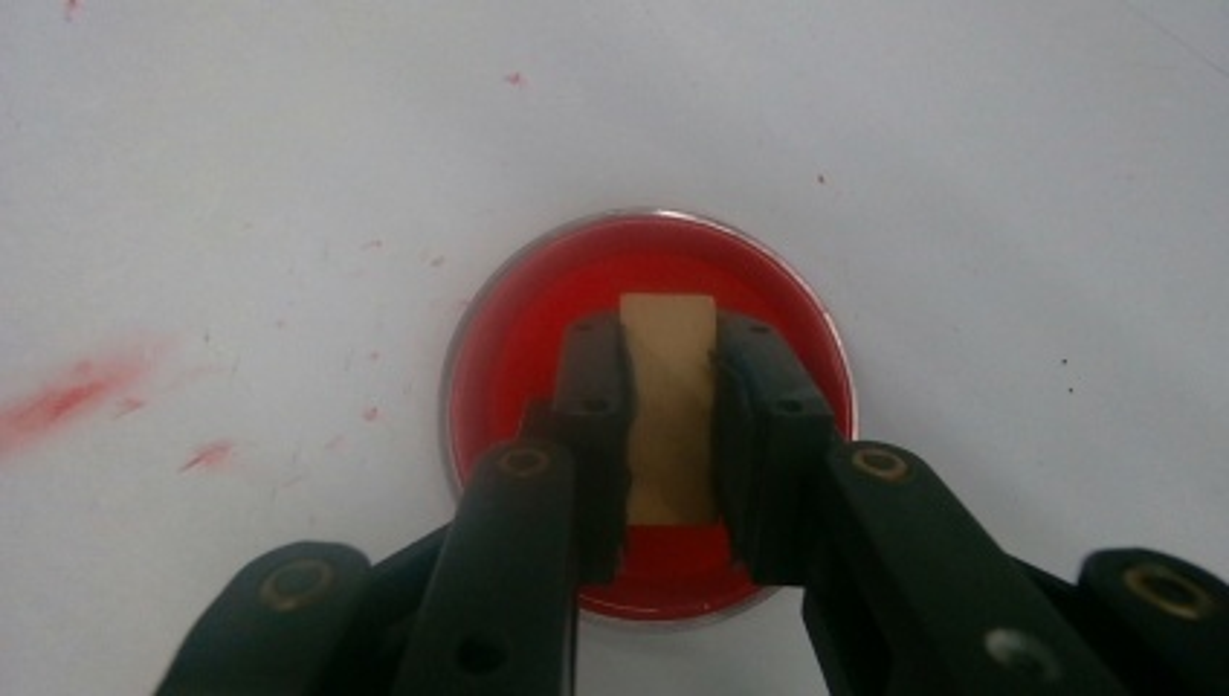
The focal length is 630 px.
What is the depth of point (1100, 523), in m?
0.136
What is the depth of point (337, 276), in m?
0.135
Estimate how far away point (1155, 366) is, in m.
0.143
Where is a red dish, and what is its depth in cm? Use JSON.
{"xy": [508, 326], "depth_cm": 12.2}
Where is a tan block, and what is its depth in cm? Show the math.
Position in the image: (668, 381)
Endpoints: (668, 294), (668, 526)
Size in the image = 526 - 294 = 232 px
Physical size ≈ 3.6 cm
Distance from the camera = focal length × physical size / size in the image = 630 × 3.6 / 232 = 9.8 cm
